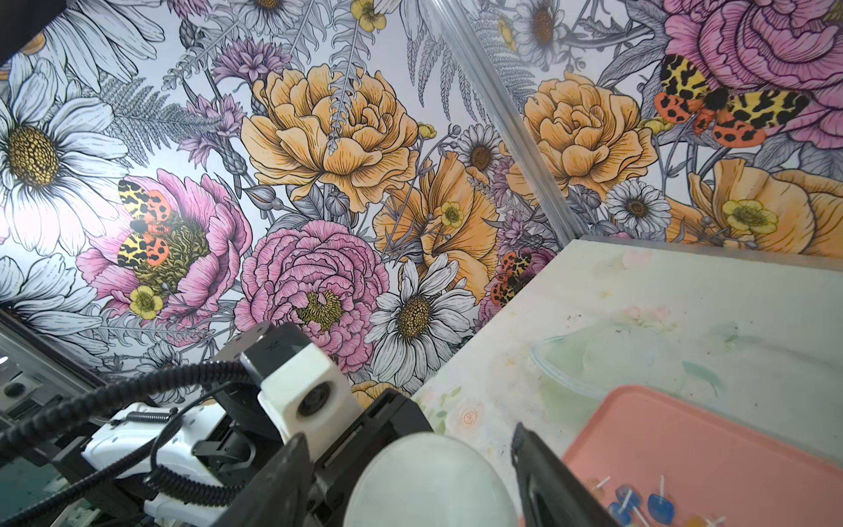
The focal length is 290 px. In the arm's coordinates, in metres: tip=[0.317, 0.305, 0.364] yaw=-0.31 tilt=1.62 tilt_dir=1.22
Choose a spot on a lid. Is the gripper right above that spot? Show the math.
Lid: at (428, 479)
Going straight down, the gripper lands: below the picture
Offset right in the picture ~ -0.003 m
Offset up in the picture ~ -0.003 m
Picture right, in the arm's axes = (cos(yaw), sin(yaw)) = (cos(-0.31), sin(-0.31)) = (0.952, -0.305)
Picture up, in the arm's axes = (-sin(yaw), cos(yaw)) = (0.305, 0.952)
Move = offset right * picture right + offset up * picture up = -0.003 * (0.952, -0.305) + (-0.003) * (0.305, 0.952) = (-0.004, -0.002) m
Target = tip + move = (0.317, 0.305) + (-0.004, -0.002) = (0.313, 0.303) m
Distance to move = sqrt((-0.004)**2 + (-0.002)**2) = 0.004 m
Lined up (within 0.02 m)? 0.004 < 0.02, so yes
